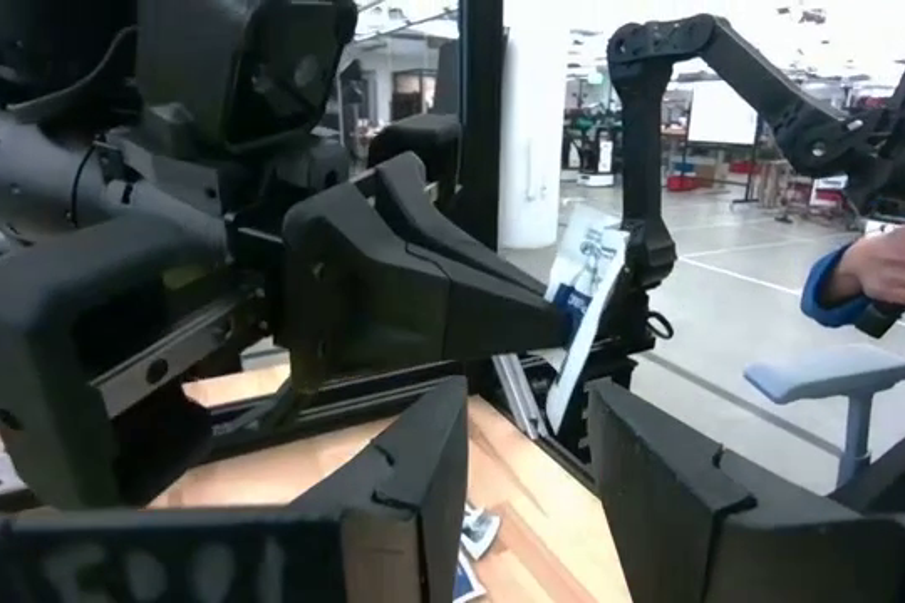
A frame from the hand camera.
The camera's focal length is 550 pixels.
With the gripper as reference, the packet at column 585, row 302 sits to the right.
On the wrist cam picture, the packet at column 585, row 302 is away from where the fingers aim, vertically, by 0.6 cm up.
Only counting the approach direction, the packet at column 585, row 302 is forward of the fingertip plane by 4.4 cm.
